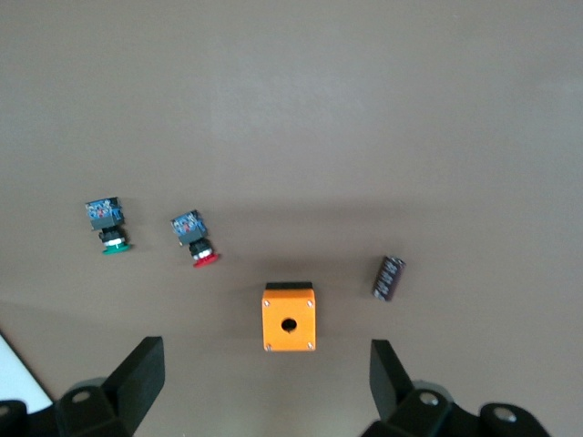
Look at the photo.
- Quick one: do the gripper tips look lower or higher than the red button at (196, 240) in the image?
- In the image, the gripper tips appear lower than the red button at (196, 240).
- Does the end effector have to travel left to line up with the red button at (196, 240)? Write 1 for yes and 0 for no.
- 1
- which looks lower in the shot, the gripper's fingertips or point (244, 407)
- In the shot, point (244, 407) appears lower than the gripper's fingertips.
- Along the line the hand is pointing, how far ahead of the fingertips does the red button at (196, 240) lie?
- Estimated 33.7 centimetres.
